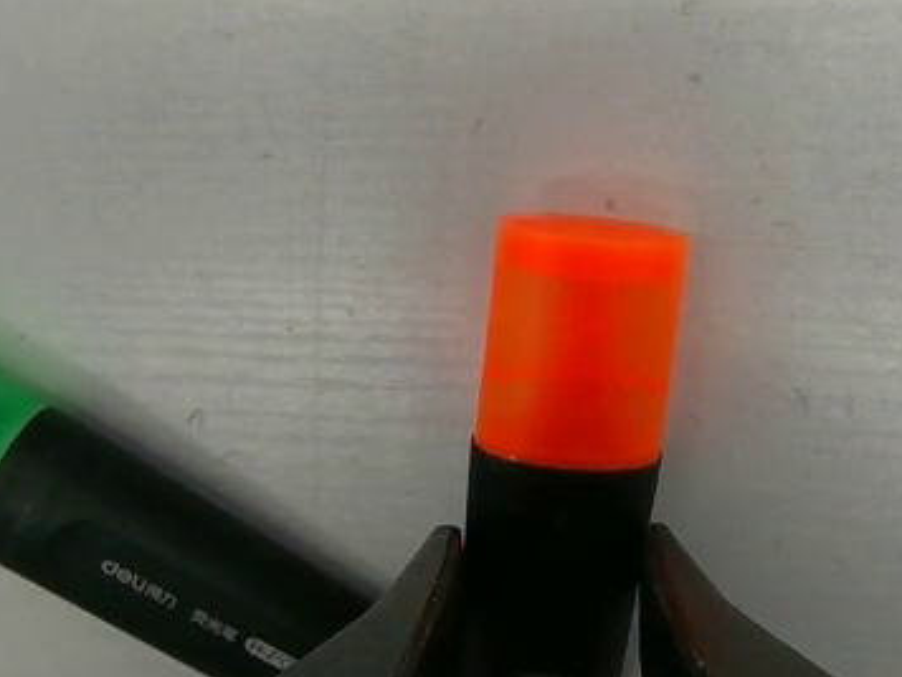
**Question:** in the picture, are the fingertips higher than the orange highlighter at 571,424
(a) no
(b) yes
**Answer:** a

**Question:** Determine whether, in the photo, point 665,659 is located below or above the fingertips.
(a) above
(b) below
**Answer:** b

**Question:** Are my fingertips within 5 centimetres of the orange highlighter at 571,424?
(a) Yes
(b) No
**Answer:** a

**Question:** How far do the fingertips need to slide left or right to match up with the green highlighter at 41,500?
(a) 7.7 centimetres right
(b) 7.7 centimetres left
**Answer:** b

